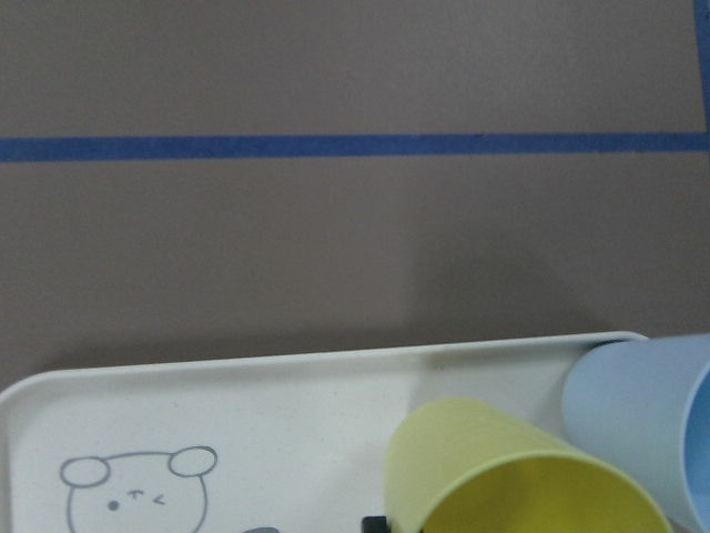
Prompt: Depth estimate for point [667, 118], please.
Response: 0.267 meters

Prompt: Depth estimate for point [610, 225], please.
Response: 0.257 meters

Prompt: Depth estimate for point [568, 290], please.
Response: 0.250 meters

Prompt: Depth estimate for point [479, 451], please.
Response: 0.172 meters

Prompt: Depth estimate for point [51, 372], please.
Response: 0.197 meters

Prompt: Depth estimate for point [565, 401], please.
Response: 0.238 meters

